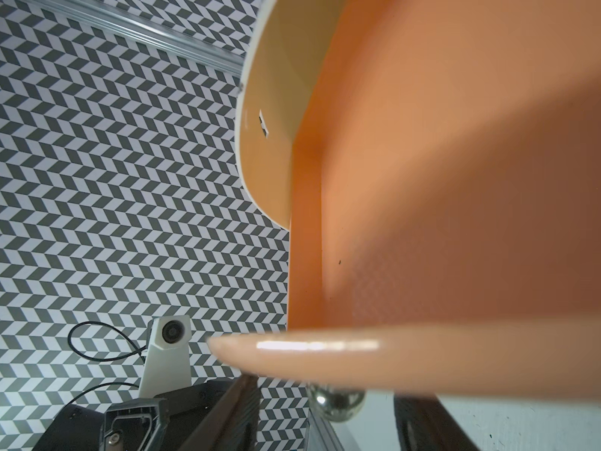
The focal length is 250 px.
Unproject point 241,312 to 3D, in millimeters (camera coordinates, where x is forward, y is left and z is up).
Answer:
(607, 140, -197)

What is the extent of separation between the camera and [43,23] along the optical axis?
1.704 ft

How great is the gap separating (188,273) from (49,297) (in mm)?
252

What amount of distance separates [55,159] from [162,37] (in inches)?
12.61

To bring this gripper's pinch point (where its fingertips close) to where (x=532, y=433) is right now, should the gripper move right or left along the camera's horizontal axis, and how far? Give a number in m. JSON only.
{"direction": "right", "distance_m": 0.172}

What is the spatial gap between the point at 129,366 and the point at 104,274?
0.628 ft

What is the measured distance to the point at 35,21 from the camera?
1.692 ft

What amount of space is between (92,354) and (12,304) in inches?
6.33

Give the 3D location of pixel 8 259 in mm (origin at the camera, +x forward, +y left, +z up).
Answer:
(486, 546, -59)

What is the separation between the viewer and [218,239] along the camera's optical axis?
595mm

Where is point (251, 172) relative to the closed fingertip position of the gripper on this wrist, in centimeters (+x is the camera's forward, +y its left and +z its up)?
(4.2, 3.3, 8.0)

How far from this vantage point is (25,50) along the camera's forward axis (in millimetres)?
509

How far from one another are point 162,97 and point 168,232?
0.909ft

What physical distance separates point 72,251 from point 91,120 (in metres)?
0.251

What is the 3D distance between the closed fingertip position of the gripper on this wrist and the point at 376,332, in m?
0.064

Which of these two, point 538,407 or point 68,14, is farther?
point 68,14

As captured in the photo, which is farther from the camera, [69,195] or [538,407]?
[69,195]

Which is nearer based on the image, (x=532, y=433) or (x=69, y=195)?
(x=532, y=433)

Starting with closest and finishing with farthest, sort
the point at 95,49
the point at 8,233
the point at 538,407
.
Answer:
the point at 538,407 → the point at 8,233 → the point at 95,49

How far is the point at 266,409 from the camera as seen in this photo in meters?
0.606

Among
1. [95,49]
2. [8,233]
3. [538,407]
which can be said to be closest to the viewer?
[538,407]

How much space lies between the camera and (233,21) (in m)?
0.598

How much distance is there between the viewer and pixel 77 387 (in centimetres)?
51.1

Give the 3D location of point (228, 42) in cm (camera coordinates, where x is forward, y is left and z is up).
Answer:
(59.4, 16.2, 38.9)

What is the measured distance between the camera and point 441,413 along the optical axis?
0.214 feet

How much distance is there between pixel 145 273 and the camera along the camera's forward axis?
552mm

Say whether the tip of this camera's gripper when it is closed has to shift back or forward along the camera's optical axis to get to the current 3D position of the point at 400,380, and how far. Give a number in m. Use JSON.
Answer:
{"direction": "back", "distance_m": 0.050}
